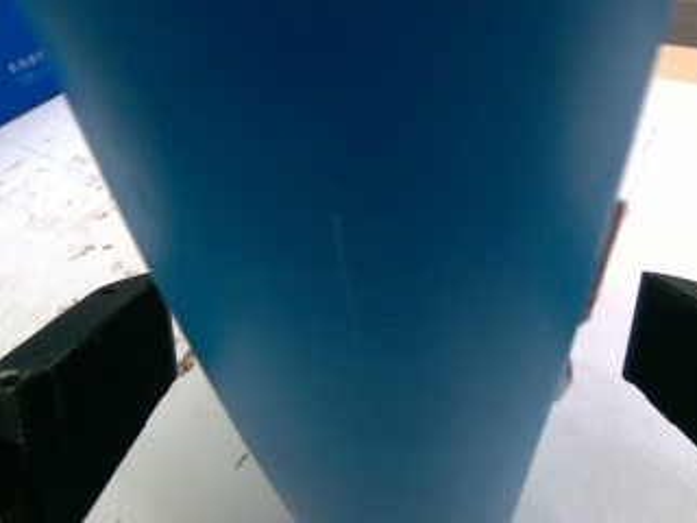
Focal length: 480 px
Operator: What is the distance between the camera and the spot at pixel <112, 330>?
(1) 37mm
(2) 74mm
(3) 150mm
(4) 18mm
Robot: (2) 74mm
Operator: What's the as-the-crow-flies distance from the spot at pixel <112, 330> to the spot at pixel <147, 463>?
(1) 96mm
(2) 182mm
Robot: (1) 96mm
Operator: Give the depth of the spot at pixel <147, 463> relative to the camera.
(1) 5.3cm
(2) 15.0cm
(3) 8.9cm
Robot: (2) 15.0cm
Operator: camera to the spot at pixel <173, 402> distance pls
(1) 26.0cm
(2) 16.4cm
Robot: (2) 16.4cm
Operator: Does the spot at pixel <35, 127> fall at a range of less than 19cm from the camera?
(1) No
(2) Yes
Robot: (1) No
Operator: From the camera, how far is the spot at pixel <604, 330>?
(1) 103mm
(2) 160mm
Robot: (2) 160mm
